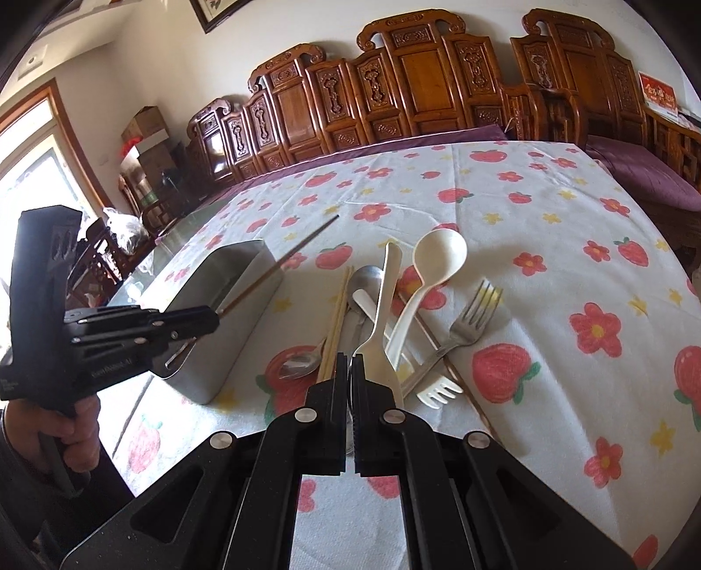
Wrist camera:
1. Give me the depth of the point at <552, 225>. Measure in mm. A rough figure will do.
246 mm
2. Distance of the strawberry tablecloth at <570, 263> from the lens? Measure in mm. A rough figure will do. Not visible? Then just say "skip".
202 mm
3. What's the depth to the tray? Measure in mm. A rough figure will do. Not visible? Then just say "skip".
280 mm
